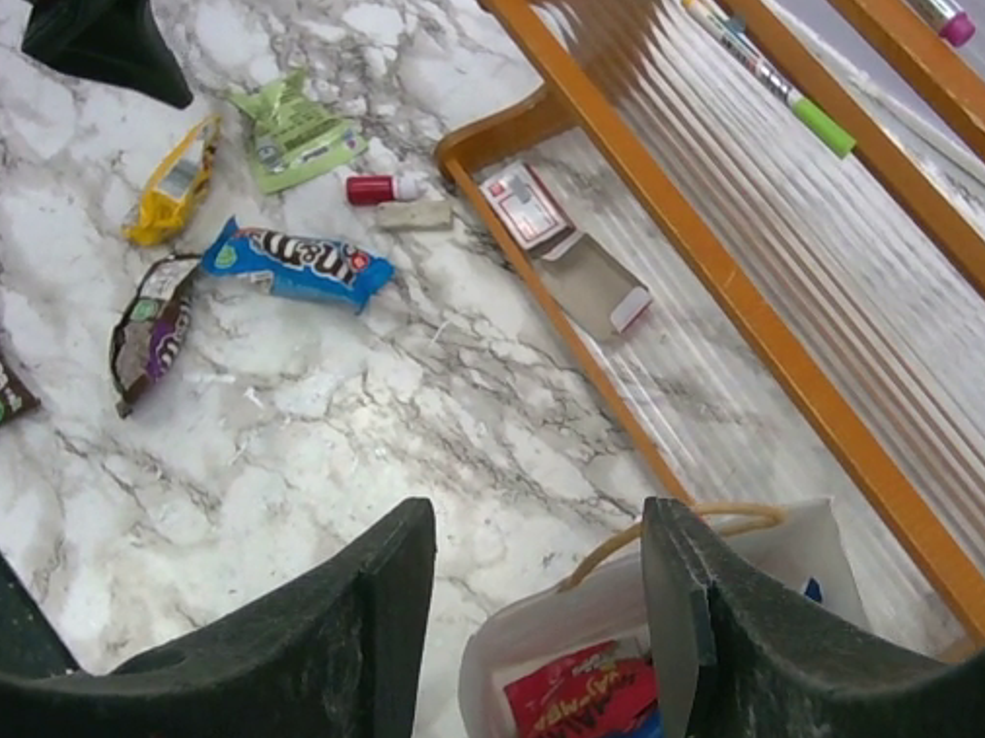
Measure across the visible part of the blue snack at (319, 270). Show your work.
Physical span ≈ 11.7 cm
Edge pixels: (209, 247), (382, 284)
Span in the image = √((382 - 209)² + (284 - 247)²) = 177 px
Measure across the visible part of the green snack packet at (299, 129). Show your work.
Physical span ≈ 8.4 cm
Edge pixels: (282, 78), (315, 176)
Span in the image = √((315 - 282)² + (176 - 78)²) = 103 px
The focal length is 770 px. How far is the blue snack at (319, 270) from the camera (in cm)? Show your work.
Depth = focal length × physical span / span in the image = 770 × 11.7 / 177 = 50.9 cm
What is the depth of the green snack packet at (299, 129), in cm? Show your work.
Depth = focal length × physical span / span in the image = 770 × 8.4 / 103 = 62.8 cm
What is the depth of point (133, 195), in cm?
57.2
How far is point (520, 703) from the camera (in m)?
0.45
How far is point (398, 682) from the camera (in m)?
0.11
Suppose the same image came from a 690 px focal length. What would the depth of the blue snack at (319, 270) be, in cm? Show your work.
Depth = focal length × physical span / span in the image = 690 × 11.7 / 177 = 45.6 cm
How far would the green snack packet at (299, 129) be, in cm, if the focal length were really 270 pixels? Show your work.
Depth = focal length × physical span / span in the image = 270 × 8.4 / 103 = 22.0 cm
